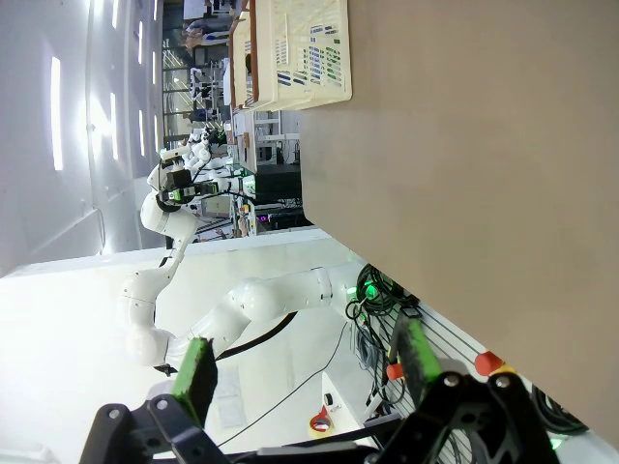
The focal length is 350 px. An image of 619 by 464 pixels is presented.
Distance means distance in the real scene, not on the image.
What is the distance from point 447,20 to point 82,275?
2.012 m

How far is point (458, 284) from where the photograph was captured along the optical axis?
0.452 meters

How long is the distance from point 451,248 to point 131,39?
6.108 m

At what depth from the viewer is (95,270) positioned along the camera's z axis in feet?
5.551

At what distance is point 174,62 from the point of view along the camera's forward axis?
5.746 metres

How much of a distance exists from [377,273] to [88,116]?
388.0 cm

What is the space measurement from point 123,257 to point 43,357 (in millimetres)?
891

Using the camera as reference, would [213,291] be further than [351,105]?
Yes

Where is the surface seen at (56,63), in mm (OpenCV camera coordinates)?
(-2333, -1643, 2328)

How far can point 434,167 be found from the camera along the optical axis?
472mm

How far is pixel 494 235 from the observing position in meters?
0.377

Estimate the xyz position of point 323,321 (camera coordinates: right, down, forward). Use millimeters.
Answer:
(109, 543, 2256)

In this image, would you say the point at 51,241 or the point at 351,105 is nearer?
the point at 351,105

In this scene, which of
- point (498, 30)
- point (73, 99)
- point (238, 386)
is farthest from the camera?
point (73, 99)

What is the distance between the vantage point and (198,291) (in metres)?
1.917

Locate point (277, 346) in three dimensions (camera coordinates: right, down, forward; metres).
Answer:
(-0.194, 0.695, 2.180)

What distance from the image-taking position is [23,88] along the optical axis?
181.8 centimetres

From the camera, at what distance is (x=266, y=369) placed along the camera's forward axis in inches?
86.62

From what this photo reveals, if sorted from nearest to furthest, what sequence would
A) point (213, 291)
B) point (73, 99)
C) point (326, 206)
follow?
point (326, 206)
point (213, 291)
point (73, 99)

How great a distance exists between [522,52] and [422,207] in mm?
283

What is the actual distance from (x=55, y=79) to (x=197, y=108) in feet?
12.012

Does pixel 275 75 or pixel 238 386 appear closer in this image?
pixel 275 75

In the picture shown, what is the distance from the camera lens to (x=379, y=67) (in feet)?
1.830
